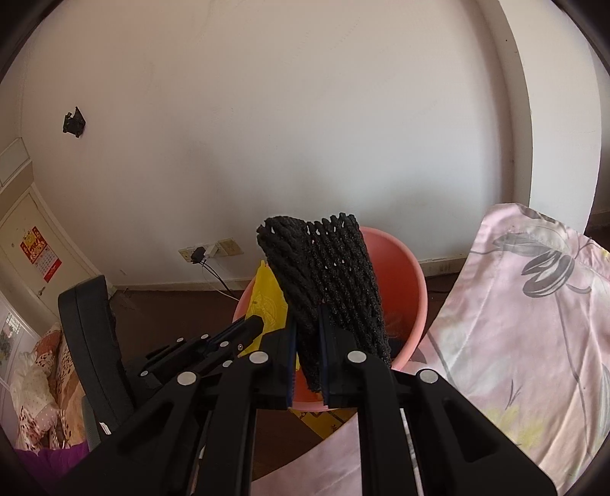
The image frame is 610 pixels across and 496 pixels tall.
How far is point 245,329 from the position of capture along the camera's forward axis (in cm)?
18.3

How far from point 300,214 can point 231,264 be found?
497 millimetres

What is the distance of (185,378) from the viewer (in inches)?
2.42

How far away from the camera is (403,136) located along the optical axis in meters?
0.467

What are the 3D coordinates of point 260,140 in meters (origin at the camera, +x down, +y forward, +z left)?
(-0.297, 0.574, 0.123)

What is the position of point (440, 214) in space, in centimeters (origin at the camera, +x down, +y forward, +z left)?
(-10.3, 58.4, -38.3)

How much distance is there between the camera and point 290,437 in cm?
56.2

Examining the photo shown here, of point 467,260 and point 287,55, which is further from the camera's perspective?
point 287,55

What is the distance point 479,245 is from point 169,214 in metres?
1.077

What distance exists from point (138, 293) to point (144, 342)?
0.814 metres

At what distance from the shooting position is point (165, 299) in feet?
5.060

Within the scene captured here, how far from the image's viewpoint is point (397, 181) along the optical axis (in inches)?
21.96

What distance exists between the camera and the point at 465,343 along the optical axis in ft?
0.525

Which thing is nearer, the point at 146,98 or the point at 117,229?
the point at 146,98

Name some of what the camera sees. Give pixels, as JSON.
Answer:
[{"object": "black foam net sleeve", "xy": [328, 282]}]

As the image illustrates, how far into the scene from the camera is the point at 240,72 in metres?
0.435

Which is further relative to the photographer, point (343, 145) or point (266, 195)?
point (266, 195)

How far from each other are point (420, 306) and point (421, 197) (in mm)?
486
